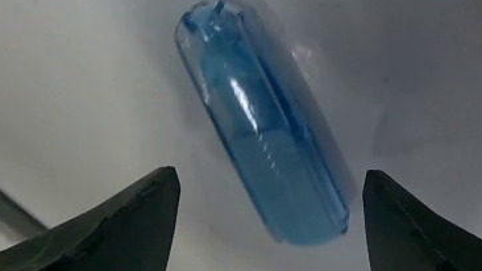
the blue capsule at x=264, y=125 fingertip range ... 1.7cm
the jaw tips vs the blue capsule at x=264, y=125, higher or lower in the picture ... lower
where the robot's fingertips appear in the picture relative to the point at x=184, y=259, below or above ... above
